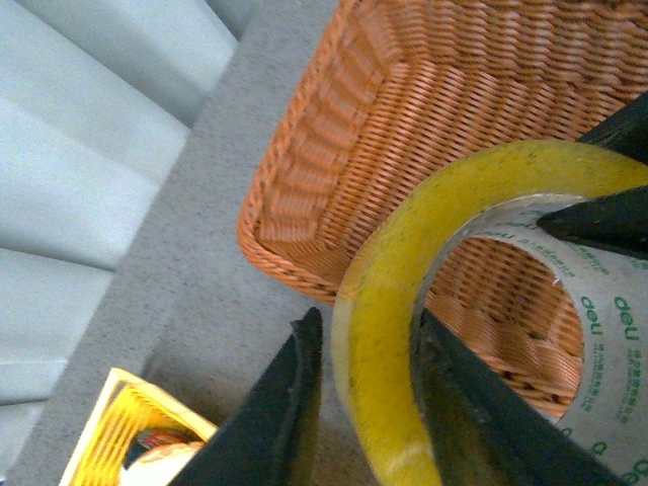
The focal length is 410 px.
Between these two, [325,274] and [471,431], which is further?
[325,274]

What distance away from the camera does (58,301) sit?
35.9 cm

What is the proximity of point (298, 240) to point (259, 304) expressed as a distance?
7.0 centimetres

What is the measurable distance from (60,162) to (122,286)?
130 mm

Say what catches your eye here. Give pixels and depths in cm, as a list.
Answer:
- tape [381, 404]: 8.8 cm
- basket [303, 133]: 29.6 cm

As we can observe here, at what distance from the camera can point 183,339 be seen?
1.160 feet

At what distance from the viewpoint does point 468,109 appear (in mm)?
297

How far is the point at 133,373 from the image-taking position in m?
0.363

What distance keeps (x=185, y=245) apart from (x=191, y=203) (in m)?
0.043

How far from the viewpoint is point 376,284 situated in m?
0.092

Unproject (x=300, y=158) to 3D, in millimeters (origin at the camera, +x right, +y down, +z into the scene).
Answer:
(-17, -67, 300)

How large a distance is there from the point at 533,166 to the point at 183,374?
1.066 ft

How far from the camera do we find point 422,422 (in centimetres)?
8.9

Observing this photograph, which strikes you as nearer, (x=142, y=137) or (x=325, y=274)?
(x=325, y=274)

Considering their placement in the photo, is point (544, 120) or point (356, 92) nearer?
point (544, 120)

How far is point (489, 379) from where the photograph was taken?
0.239 feet

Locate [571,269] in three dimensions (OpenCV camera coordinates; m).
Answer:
(0.081, 0.007, 0.130)

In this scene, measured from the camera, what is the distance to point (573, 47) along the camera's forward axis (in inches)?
10.18
